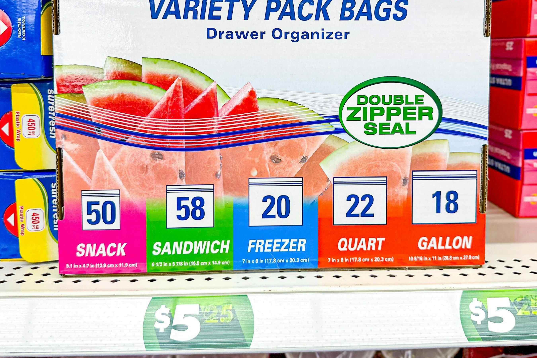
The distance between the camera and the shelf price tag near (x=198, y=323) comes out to 46 cm.
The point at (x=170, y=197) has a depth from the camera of 48 cm.
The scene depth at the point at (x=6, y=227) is 51 cm.
